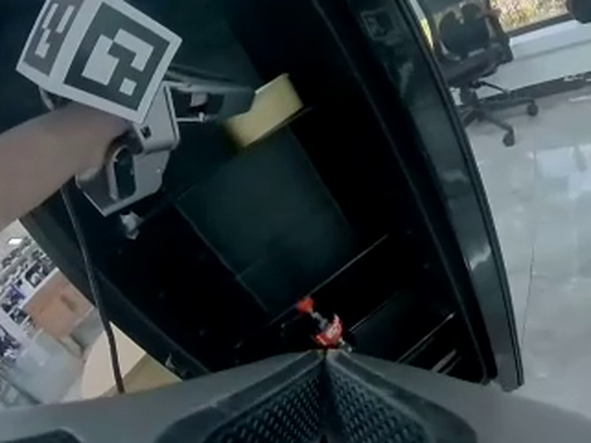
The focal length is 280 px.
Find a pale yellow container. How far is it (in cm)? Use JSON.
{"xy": [267, 105], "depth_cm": 31.0}
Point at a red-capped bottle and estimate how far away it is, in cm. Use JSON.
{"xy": [324, 328], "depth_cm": 46.3}
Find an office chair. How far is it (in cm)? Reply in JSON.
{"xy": [464, 34], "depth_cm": 135.5}
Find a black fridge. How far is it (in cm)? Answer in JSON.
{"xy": [347, 34], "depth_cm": 22.6}
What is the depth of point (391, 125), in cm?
26.8
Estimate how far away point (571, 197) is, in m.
0.79
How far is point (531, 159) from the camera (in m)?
1.07
